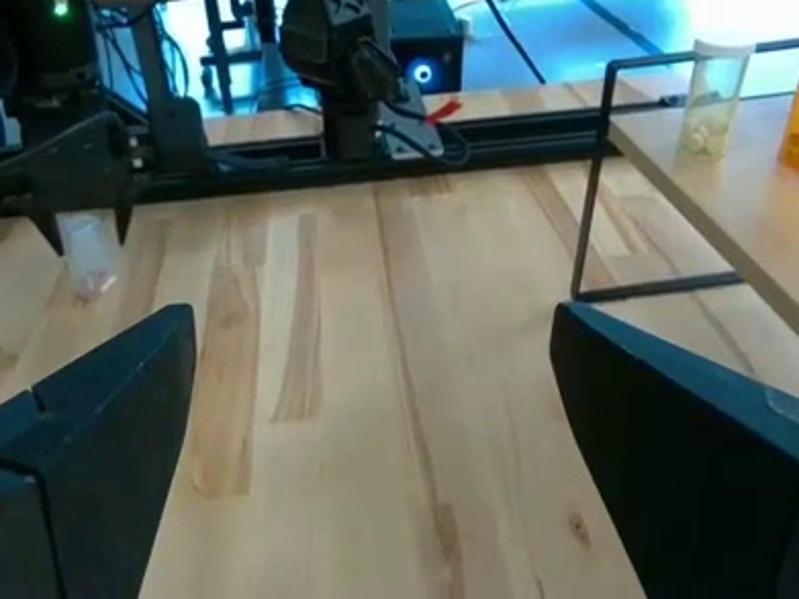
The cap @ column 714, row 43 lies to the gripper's right.
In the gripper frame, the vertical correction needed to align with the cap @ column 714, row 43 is 2.6 centimeters up.
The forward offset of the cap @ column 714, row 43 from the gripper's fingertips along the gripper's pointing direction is 22.7 centimeters.
